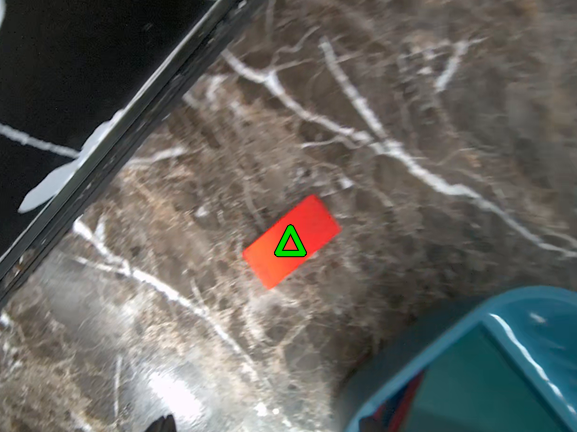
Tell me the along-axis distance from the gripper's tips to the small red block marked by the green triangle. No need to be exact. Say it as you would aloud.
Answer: Twelve centimetres
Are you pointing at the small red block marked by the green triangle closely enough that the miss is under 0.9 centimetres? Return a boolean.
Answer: False
